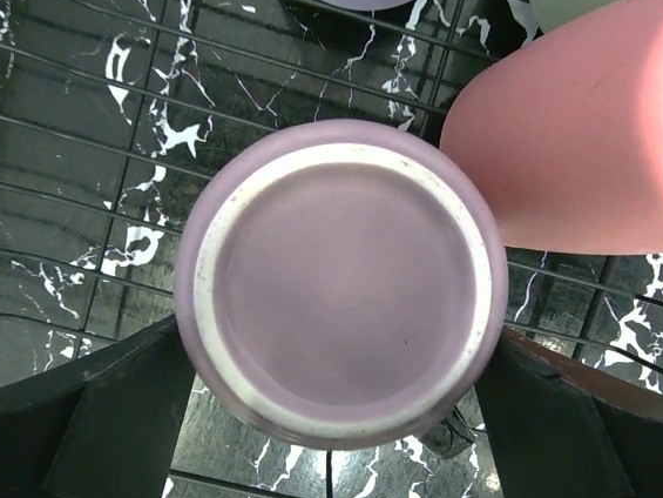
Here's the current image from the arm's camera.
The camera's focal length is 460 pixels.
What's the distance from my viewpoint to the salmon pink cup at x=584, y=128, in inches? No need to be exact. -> 4 inches
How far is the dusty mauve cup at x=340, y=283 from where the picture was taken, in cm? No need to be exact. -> 11 centimetres
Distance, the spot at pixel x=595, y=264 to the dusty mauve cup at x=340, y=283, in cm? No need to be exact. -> 17 centimetres
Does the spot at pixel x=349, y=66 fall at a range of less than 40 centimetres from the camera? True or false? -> true
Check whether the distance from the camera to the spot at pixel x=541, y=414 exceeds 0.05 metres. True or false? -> true
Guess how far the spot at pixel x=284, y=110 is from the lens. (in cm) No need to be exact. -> 21 centimetres
